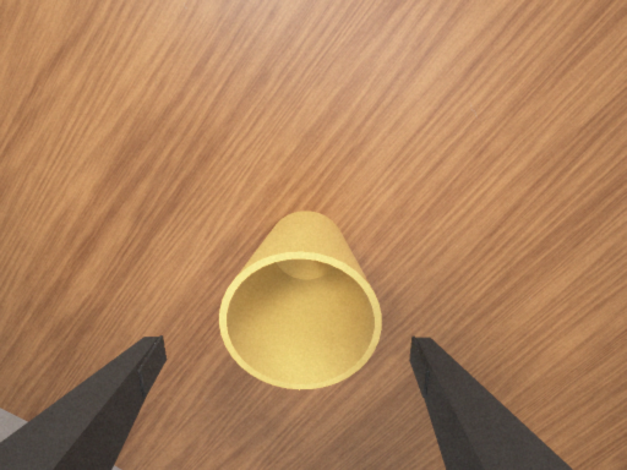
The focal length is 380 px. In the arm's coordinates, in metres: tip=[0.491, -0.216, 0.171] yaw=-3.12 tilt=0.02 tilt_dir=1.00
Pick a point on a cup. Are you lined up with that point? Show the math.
Cup: pixel (301, 307)
Where the gripper would land: (298, 252)
Error right in the image ~ 0.004 m
Error up in the image ~ -0.022 m
Image right, in the arm's axes = (cos(yaw), sin(yaw)) = (cos(-3.12), sin(-3.12)) = (-1.000, -0.022)
Image up, in the arm's axes = (-sin(yaw), cos(yaw)) = (0.022, -1.000)
Move = error right * image right + error up * image up = 0.004 * (-1.000, -0.022) + (-0.022) * (0.022, -1.000) = (-0.004, 0.022) m
New position = tip + move = (0.491, -0.216) + (-0.004, 0.022) = (0.487, -0.194) m
Length of the move = sqrt((-0.004)**2 + 0.022**2) = 0.022 m
Lined up (within 0.02 m)? 0.022 >= 0.02, so no
